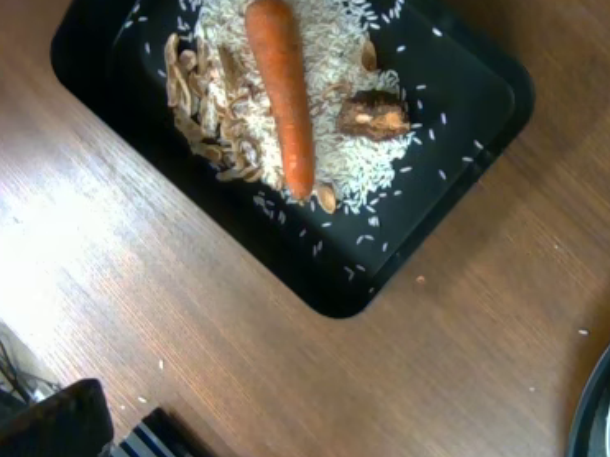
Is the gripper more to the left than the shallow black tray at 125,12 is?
No
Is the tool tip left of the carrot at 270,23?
No
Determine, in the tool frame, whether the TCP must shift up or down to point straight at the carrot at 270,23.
Up
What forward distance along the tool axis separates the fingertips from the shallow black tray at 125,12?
Approx. 32.4 centimetres
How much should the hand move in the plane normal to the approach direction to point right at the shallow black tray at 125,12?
17.3 centimetres left; 3.8 centimetres up
